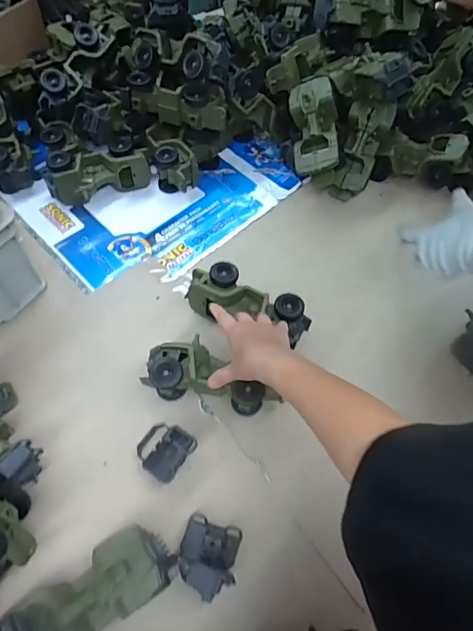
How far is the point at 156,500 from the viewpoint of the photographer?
60.7 cm

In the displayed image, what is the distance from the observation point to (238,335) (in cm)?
54.5

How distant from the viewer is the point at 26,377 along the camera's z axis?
2.198 ft

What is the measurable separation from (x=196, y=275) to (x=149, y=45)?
0.453 m

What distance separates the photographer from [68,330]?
731 mm

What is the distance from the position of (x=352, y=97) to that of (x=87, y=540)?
0.845m

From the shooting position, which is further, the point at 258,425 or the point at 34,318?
the point at 34,318

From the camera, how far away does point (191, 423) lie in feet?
2.156

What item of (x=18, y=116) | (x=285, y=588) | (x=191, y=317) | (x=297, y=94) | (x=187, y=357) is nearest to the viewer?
(x=285, y=588)

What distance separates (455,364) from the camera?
731 millimetres

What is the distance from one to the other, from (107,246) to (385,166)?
569mm

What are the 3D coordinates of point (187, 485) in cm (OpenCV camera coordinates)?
(-6.8, 23.3, 61.7)

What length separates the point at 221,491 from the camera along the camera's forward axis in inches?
24.00

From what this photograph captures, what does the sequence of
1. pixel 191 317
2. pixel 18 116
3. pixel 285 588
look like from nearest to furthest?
pixel 285 588 → pixel 191 317 → pixel 18 116

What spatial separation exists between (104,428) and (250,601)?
0.295 m

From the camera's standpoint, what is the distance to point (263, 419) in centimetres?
64.9

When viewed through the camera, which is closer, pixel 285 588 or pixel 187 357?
pixel 285 588

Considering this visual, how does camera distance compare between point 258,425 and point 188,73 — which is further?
point 188,73

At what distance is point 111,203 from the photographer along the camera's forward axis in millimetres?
886

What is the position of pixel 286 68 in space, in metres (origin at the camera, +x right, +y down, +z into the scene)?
(0.094, -0.466, 0.848)

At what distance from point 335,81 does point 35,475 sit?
0.837 meters

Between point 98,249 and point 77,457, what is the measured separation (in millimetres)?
367

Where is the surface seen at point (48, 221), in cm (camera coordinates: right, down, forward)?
(-34.9, -17.4, 83.5)
